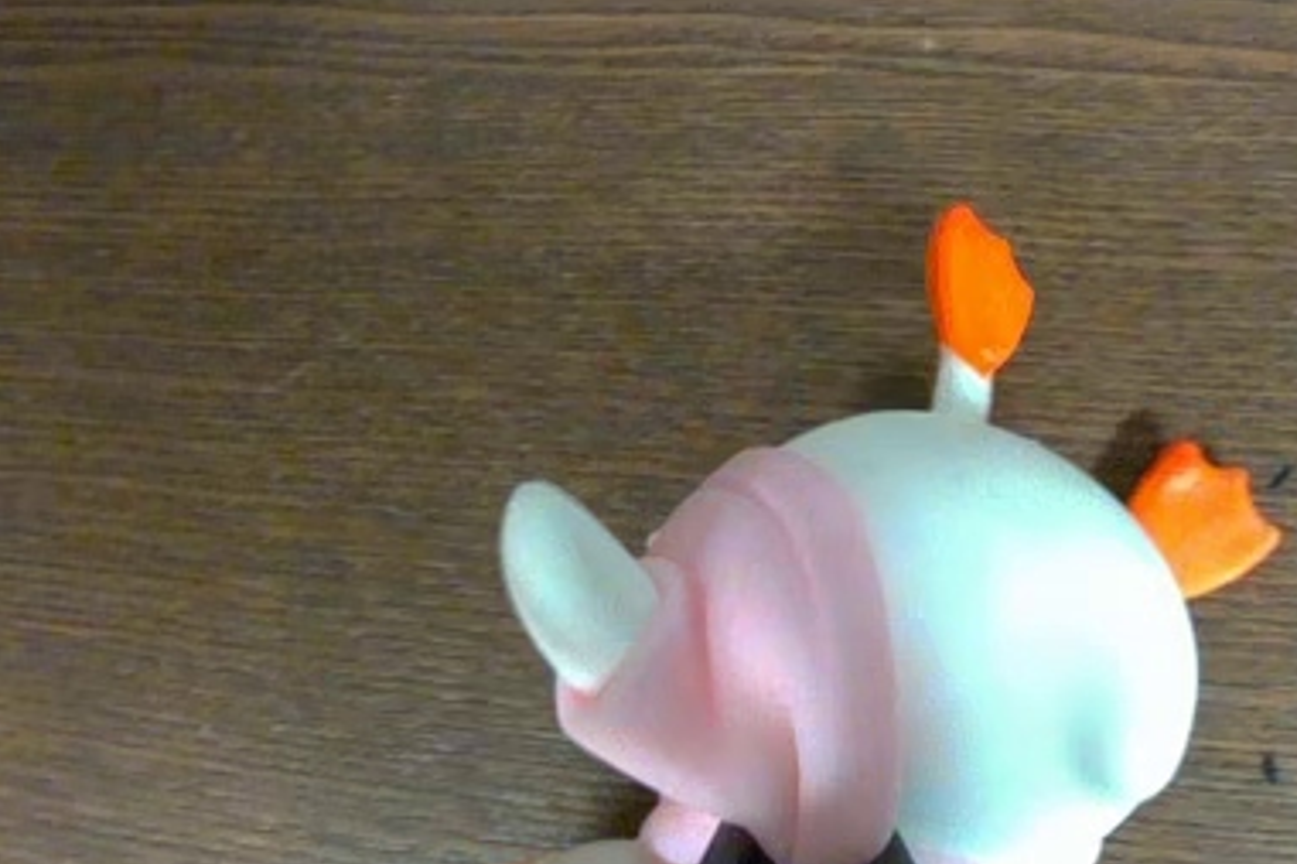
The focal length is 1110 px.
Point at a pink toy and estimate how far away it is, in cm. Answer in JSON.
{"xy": [878, 657], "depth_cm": 9.4}
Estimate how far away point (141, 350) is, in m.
0.166
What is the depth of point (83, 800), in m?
0.160
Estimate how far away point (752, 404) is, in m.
0.148
